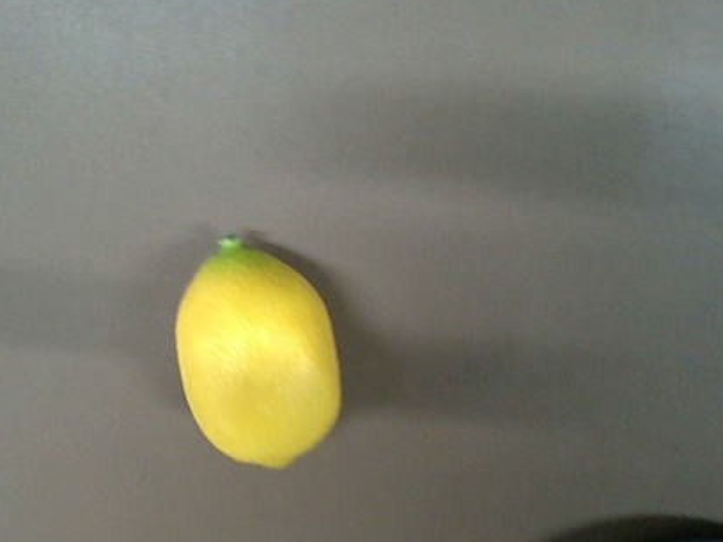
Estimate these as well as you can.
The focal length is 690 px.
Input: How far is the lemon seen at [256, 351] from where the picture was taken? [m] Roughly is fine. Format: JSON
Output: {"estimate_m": 0.25}
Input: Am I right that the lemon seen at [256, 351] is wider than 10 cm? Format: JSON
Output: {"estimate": false}
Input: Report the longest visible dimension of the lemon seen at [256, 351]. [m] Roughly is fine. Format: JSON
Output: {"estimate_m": 0.09}
